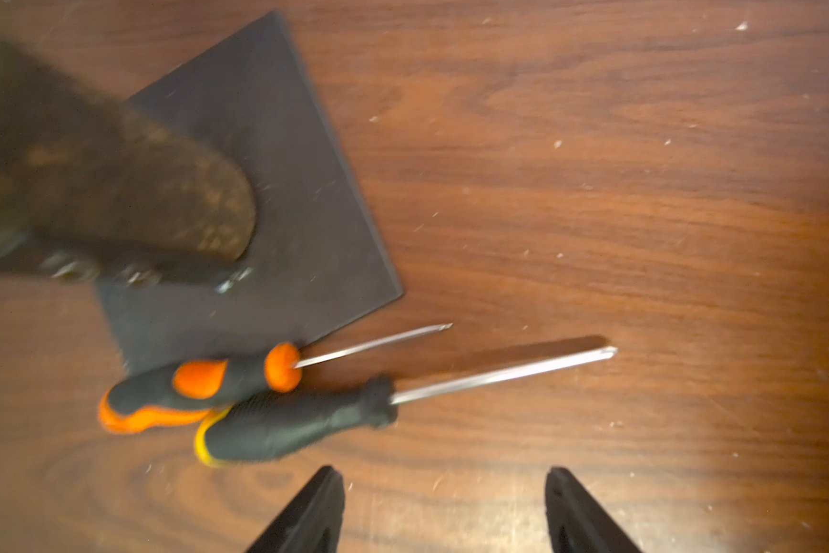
(1) Could you work out the full three-part move from my fingertips to the dark base plate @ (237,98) (centimeters)?
Solution: left by 10.0 cm / up by 9.5 cm / forward by 12.0 cm
(2) For this frame, decide whether the end effector is aligned with the black-handled screwdriver @ (272,424) to within 3.4 cm. Return a boolean.
Solution: false
(3) The orange-and-grey screwdriver @ (173,394) left of the gripper? Return a boolean.
Solution: true
